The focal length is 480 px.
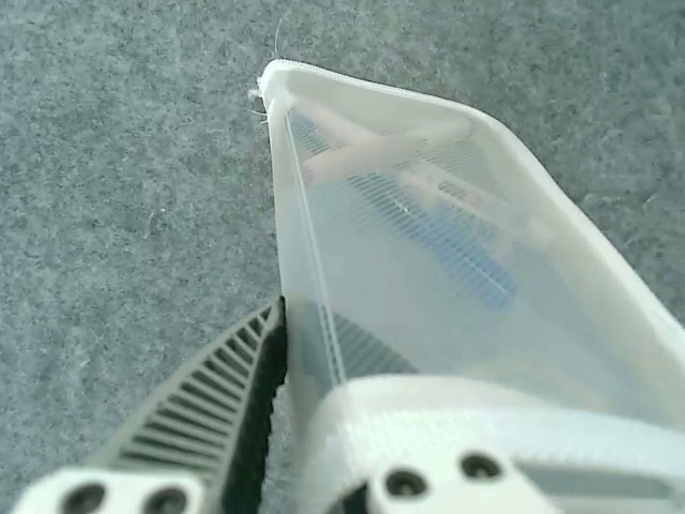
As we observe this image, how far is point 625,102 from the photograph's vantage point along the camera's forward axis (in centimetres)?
27.2

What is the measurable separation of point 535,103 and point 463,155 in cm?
5.4

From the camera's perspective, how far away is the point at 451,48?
255 mm

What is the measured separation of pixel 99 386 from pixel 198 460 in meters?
0.179

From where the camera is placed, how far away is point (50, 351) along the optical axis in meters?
0.227

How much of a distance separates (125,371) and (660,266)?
29.5cm

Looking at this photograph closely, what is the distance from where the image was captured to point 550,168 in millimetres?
265

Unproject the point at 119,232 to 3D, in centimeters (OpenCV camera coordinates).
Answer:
(-10.6, -1.2, 23.1)

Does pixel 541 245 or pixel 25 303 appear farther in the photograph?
pixel 541 245

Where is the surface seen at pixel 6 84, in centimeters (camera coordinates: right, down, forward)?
(-15.3, -8.0, 22.1)

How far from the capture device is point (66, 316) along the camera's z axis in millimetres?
228

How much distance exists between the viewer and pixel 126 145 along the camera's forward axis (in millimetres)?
230

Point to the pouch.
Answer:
[450, 278]

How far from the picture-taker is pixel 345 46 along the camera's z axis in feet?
0.805

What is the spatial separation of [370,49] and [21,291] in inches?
8.07

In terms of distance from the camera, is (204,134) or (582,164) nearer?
(204,134)

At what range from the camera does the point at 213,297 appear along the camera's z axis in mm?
238

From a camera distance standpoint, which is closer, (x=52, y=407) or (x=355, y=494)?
(x=355, y=494)
